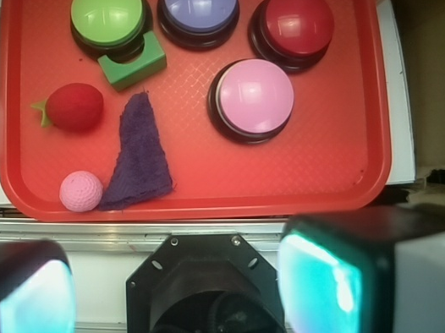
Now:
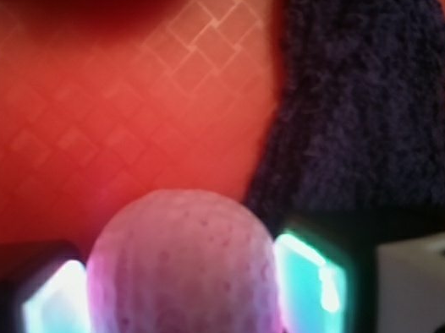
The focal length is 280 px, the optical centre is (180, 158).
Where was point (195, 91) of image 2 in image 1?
[97, 152]
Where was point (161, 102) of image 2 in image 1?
[89, 155]
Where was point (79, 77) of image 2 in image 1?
[71, 149]
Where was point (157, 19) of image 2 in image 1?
[88, 137]
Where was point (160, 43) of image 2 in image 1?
[89, 142]
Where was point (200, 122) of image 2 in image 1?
[97, 159]
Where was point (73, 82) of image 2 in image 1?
[69, 150]
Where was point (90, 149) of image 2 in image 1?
[72, 165]
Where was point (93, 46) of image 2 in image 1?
[74, 143]
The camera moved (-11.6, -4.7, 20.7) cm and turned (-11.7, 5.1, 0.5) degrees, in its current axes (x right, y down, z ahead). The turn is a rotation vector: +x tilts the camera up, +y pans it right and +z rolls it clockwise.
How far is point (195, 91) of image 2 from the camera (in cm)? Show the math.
Same point in image 1: (97, 152)
Lens distortion: small
Without the rotation = (97, 152) rotated by (11.7, -5.1, -0.5) degrees = (66, 93)
Disparity in x = 66 - 195 = -129 px
Pixels from centre = 66 - 180 = -114 px
Depth = (focal length * move right - pixels from centre * move ahead) / disparity = (280 * (-11.6) - (-114) * 20.7) / (-129) = (-3248 - (-2359.8)) / (-129) = -888.2 / (-129) = 6.9 cm
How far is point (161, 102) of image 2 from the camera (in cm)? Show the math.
Same point in image 1: (89, 155)
Lens distortion: small
Without the rotation = (89, 155) rotated by (11.7, -5.1, -0.5) degrees = (58, 97)
Disparity in x = 58 - 161 = -103 px
Pixels from centre = 58 - 180 = -122 px
Depth = (focal length * move right - pixels from centre * move ahead) / disparity = (280 * (-11.6) - (-122) * 20.7) / (-103) = (-3248 - (-2525.4)) / (-103) = -722.6 / (-103) = 7.0 cm
